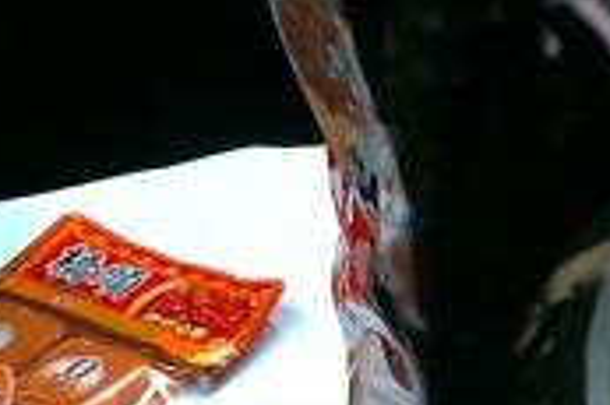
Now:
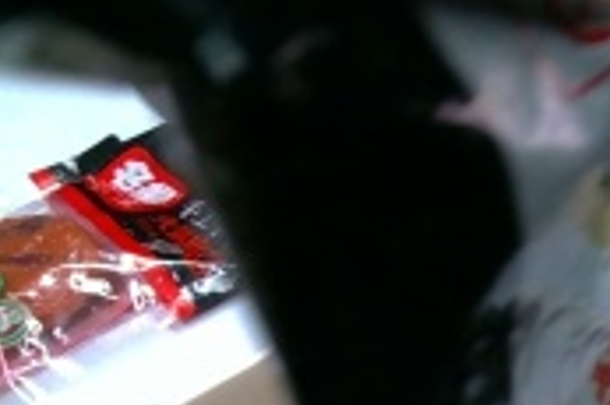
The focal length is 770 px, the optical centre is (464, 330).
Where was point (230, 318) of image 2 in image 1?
out of view
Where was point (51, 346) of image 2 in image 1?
out of view
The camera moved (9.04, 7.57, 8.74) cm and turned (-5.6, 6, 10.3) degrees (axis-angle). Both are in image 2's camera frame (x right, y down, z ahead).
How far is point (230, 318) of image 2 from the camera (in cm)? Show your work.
In image 1: out of view, so can't triangulate
Depth by eye ≈ 28.3 cm
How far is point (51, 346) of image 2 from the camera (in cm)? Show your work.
In image 1: out of view, so can't triangulate
Depth by eye ≈ 26.3 cm
